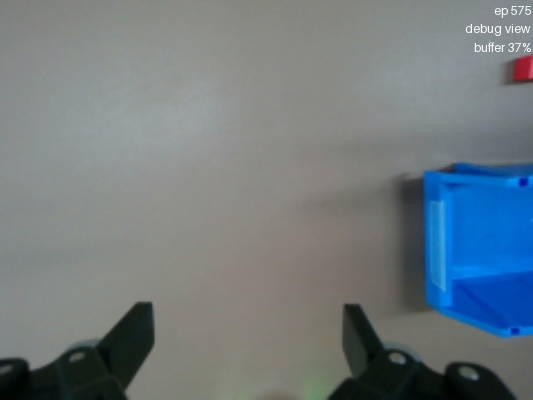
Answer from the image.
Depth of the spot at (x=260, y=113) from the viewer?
The camera is 550 millimetres from the spot at (x=260, y=113).
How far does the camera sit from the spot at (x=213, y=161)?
I'd say 567 millimetres.
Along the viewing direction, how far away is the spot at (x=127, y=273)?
The spot at (x=127, y=273) sits about 611 millimetres away.
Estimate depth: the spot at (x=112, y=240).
598 millimetres or so.
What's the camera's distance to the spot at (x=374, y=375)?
98 millimetres or so.
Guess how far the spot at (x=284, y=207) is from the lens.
584 millimetres or so.
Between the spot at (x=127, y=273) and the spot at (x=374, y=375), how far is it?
Estimated: 601 millimetres.
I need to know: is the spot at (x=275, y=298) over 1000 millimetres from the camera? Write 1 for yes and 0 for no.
0
